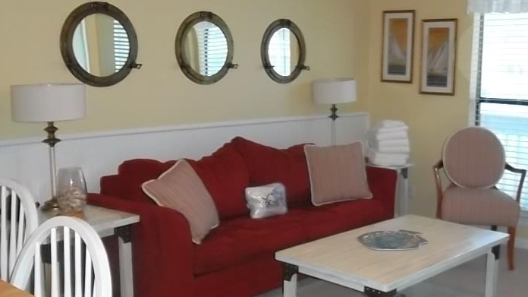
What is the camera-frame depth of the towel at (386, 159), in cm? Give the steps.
Edge pixels: (368, 159), (408, 161)
True size parallel to the image plane ~ 32.6 cm
Size in the image = sqrt((408 - 368)**2 + (161 - 159)**2) = 40 px
Focal length ~ 610 px
Depth = focal length * true size / size in the image = 610 * 32.6 / 40 = 497.1 cm
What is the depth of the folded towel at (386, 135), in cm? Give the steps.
Edge pixels: (369, 135), (408, 134)
True size parallel to the image plane ~ 31.2 cm
Size in the image = sqrt((408 - 369)**2 + (135 - 134)**2) = 39 px
Depth = focal length * true size / size in the image = 610 * 31.2 / 39 = 488.0 cm
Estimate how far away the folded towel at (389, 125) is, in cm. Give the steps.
Edge pixels: (375, 126), (407, 126)
True size parallel to the image plane ~ 26.5 cm
Size in the image = 407 - 375 = 32 px
Depth = focal length * true size / size in the image = 610 * 26.5 / 32 = 505.2 cm
